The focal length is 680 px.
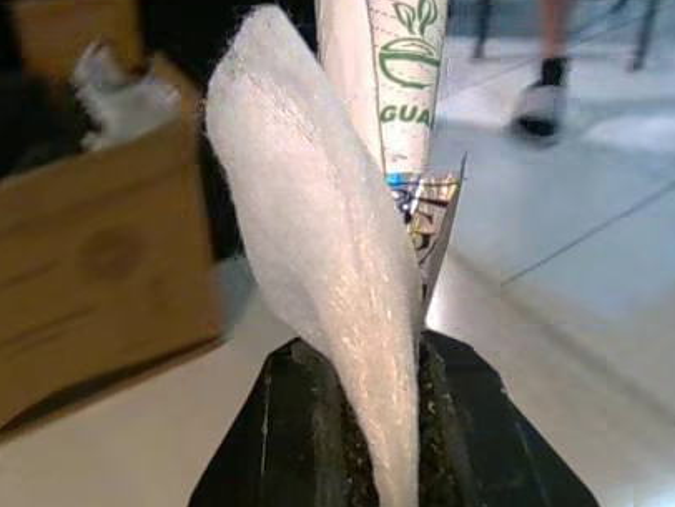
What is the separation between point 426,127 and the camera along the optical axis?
0.111 m

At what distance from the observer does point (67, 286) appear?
2.594 ft

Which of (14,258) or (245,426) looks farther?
(14,258)

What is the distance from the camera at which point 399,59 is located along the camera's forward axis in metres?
0.109

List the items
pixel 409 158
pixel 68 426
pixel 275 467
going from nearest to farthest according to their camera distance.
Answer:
pixel 275 467 < pixel 409 158 < pixel 68 426

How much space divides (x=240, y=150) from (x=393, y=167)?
30 mm

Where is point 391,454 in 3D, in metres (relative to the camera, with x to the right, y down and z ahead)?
(0.005, 0.020, 0.065)

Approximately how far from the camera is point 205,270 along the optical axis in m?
0.891

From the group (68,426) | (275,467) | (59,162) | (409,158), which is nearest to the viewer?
(275,467)

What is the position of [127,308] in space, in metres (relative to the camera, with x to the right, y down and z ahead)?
(-0.273, 0.071, 0.852)

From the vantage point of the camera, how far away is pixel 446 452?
6.3 cm

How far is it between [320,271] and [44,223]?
74.6 centimetres

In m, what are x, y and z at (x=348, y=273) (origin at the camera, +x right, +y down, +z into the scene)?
(0.001, 0.002, 0.073)

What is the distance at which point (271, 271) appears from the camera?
80 millimetres

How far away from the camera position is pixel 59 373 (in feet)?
2.782

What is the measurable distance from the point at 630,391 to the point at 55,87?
0.869 m

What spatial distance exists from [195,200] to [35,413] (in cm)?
37.3

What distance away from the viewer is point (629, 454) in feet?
2.889

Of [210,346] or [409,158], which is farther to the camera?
[210,346]

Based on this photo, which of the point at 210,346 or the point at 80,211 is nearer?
the point at 80,211

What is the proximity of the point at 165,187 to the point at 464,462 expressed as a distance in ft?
2.527

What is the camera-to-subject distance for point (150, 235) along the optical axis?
0.817 m

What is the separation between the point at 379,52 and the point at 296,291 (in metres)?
0.048
